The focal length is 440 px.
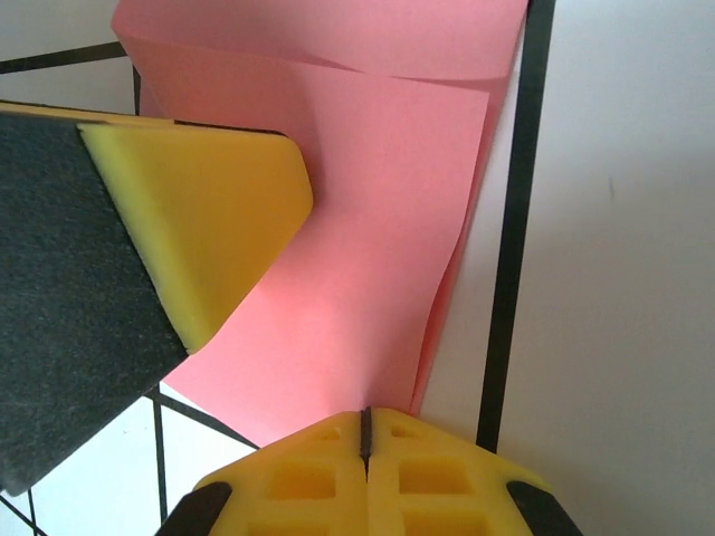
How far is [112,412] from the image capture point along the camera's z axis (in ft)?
0.21

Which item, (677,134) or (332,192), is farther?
(332,192)

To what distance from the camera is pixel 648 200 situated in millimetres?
64

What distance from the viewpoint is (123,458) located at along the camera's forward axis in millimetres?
154

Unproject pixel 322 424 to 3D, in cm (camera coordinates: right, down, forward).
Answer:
(-0.6, 2.8, 8.2)

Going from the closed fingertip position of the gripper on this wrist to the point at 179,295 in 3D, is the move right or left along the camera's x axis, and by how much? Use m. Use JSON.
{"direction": "left", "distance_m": 0.028}

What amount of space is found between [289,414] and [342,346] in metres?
0.03

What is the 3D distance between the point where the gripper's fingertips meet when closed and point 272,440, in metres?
0.03

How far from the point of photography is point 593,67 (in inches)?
2.52

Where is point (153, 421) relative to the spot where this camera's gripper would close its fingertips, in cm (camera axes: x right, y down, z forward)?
(-6.7, 1.3, 4.7)

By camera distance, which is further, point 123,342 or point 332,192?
point 332,192

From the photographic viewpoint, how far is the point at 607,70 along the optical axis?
6.3 cm

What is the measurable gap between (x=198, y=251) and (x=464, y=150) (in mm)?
47

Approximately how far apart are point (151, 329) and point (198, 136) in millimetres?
29

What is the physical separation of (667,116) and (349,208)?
5.4cm

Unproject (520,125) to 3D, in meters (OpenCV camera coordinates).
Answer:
(0.026, -0.024, 0.071)

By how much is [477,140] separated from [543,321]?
0.03 metres

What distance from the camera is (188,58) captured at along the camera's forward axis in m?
0.10

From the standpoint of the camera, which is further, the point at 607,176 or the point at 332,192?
the point at 332,192

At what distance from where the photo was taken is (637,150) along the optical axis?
63 mm

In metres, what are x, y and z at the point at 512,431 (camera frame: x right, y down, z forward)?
(0.028, 0.029, 0.080)

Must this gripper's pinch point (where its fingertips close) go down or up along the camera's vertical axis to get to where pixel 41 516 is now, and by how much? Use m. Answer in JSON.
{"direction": "down", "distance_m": 0.078}

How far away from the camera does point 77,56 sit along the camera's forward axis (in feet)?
0.42

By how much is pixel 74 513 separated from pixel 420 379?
7.08 inches

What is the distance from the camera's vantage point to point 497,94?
7.1 centimetres
